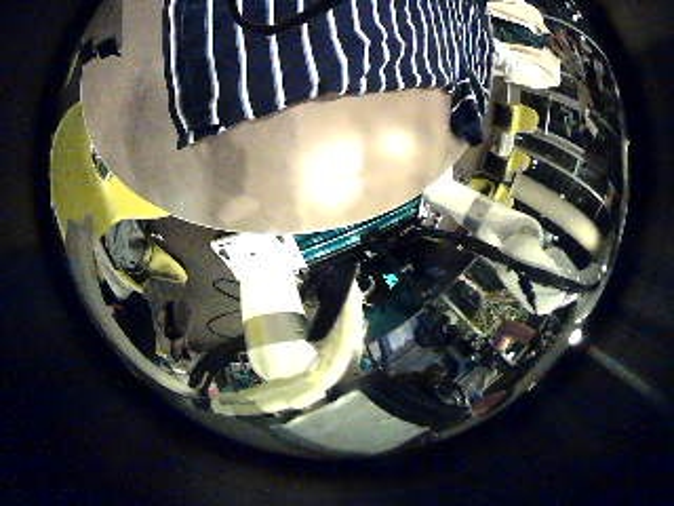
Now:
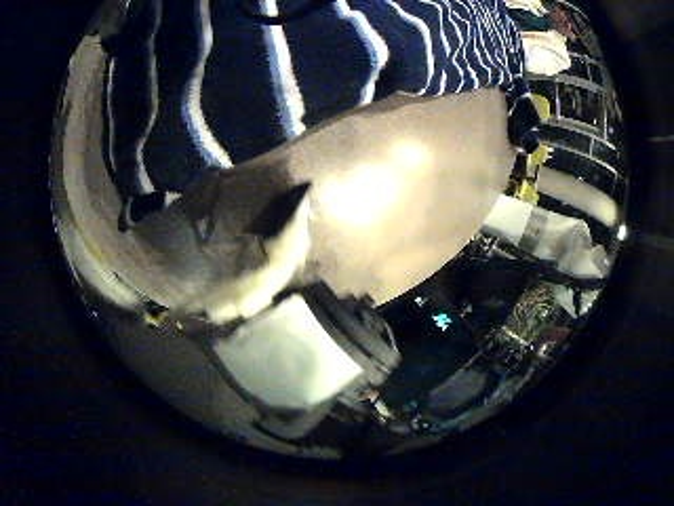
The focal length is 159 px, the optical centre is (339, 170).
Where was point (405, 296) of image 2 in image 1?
[358, 249]
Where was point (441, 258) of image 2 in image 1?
[374, 206]
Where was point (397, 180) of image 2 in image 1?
[331, 137]
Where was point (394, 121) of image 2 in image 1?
[331, 106]
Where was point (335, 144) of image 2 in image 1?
[299, 114]
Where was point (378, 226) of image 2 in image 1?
[320, 162]
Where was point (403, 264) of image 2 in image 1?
[340, 196]
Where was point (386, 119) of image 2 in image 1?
[326, 105]
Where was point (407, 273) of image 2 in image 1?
[344, 206]
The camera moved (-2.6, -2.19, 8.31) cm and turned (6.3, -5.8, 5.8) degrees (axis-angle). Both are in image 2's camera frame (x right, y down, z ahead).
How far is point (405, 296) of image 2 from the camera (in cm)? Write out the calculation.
Match in image 1: (358, 249)
Lens distortion: too large to triangulate
Depth by eye ≈ 23.3 cm
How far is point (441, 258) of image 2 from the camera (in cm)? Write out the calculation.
Match in image 1: (374, 206)
Lens distortion: too large to triangulate
Depth by eye ≈ 13.8 cm
